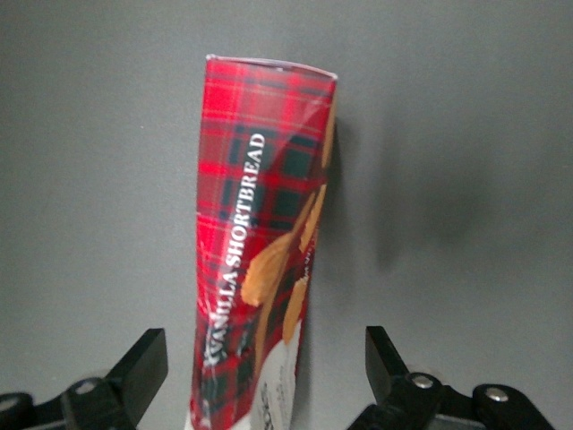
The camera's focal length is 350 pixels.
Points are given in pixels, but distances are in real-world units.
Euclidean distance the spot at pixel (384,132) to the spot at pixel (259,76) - 120mm
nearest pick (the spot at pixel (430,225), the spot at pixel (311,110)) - the spot at pixel (311,110)
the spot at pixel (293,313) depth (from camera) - 193mm
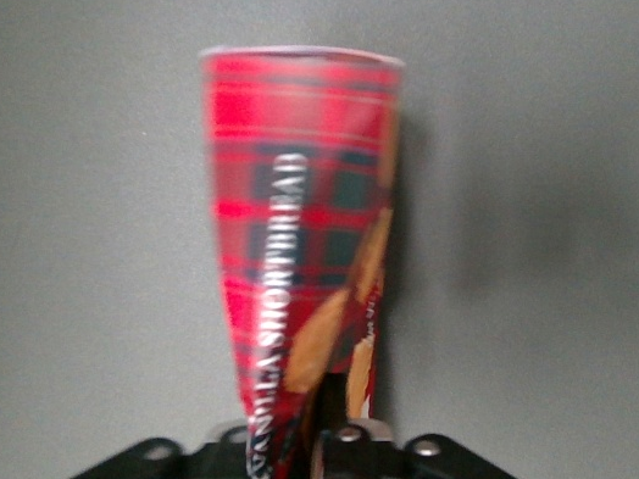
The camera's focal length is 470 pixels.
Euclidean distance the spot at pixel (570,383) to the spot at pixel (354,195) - 164mm
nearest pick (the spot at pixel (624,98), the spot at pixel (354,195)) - the spot at pixel (354,195)
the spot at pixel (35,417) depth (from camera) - 240mm
